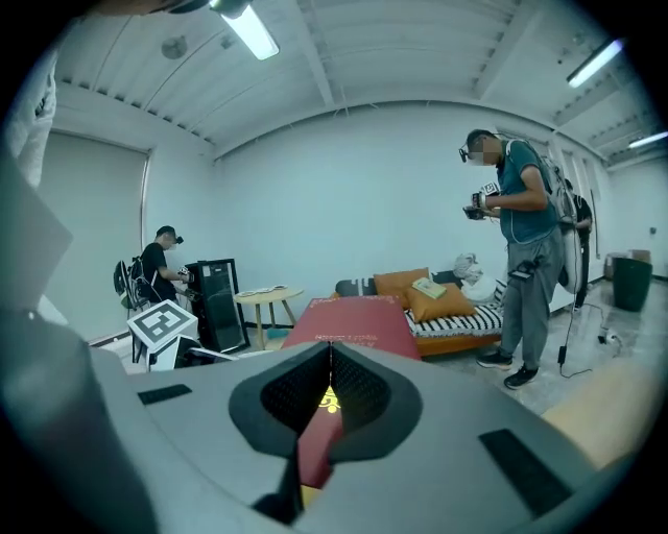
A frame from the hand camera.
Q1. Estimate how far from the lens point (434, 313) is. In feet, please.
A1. 3.4

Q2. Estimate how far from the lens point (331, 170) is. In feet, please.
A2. 5.5

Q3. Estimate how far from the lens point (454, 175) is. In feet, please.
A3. 4.5

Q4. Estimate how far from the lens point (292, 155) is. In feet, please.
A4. 5.7

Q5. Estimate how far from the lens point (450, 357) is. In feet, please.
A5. 3.5

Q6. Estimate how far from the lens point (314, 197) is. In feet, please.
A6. 5.7

